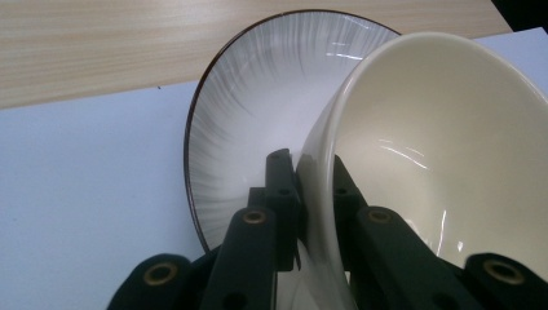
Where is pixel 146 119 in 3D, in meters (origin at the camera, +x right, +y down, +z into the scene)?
(-0.063, -0.018, 0.139)

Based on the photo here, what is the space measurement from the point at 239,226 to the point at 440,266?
0.134ft

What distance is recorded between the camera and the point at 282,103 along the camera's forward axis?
0.514ft

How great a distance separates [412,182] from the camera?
0.131 m

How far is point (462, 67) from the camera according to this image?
3.95 inches

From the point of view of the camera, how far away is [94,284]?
4.34 inches

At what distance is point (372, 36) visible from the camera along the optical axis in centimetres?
16.9

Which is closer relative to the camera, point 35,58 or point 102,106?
point 102,106

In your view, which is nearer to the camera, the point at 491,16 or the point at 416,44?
the point at 416,44

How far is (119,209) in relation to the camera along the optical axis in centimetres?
12.2

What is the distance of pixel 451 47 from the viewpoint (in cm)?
9.5

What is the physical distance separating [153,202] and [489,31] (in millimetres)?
369

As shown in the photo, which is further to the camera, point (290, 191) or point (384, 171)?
point (384, 171)

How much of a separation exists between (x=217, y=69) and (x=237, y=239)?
8.8 cm

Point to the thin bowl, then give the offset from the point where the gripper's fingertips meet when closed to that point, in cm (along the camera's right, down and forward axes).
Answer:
[453,162], offset (7.0, -0.4, 1.1)

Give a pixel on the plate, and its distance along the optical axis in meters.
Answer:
(259, 97), 0.149 meters

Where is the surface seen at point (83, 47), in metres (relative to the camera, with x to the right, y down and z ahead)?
(-0.114, -0.065, 0.166)

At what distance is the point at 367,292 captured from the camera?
0.061 metres
